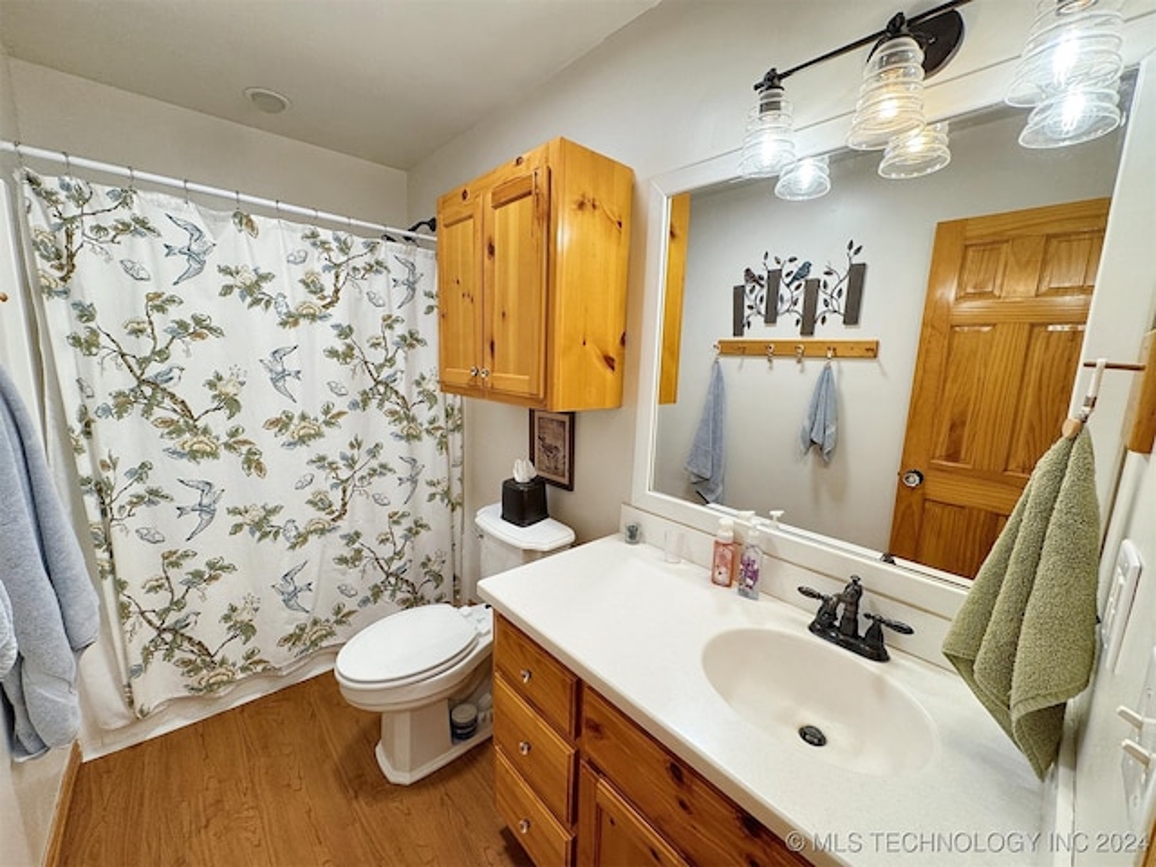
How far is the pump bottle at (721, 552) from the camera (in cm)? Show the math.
Opposite edges: (726, 517), (721, 587)
Actual size: about 18.2 cm
Size in pixels = sqrt((726 - 721)^2 + (587 - 517)^2) = 70 px
Focal length: about 450 px
Depth = focal length * actual size / size in pixels = 450 * 18.2 / 70 = 117.0 cm
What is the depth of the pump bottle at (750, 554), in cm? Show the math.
Opposite edges: (756, 519), (747, 598)
Actual size: about 20.1 cm
Size in pixels = sqrt((756 - 747)^2 + (598 - 519)^2) = 80 px
Depth = focal length * actual size / size in pixels = 450 * 20.1 / 80 = 113.1 cm
